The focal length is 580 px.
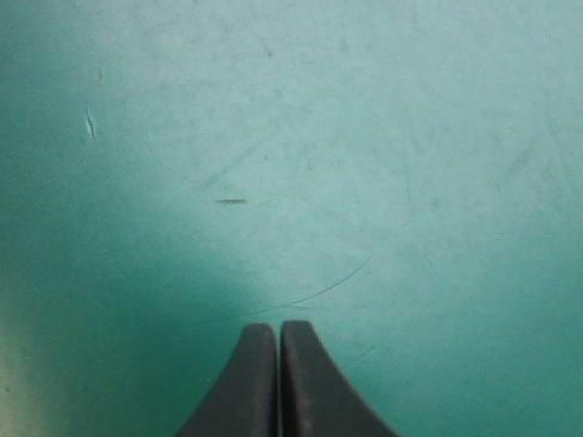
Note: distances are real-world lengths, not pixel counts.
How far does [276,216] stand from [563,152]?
10.3 cm

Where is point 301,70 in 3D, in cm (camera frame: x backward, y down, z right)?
(-19.7, -5.0, 0.3)

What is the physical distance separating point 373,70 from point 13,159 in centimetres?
12.1

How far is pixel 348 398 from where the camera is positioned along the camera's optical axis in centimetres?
8.7

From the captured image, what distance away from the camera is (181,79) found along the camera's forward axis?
0.19 meters

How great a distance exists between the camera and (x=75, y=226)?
0.596ft

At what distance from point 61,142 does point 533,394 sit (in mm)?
174

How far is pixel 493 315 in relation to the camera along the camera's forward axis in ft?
0.65

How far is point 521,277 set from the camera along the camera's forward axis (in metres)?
0.20

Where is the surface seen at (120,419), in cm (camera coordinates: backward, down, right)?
(-17.8, 6.1, -5.2)

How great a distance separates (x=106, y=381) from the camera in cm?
17.9

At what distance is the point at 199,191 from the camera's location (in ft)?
0.62

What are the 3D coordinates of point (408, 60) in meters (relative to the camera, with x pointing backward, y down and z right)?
(-0.202, -0.054, 0.040)

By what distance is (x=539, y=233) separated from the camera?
8.01 inches

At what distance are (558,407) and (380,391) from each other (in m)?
0.06

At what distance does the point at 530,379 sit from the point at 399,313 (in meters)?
0.05

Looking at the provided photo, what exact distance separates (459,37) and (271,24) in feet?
0.21

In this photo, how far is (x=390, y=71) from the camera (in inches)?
7.92
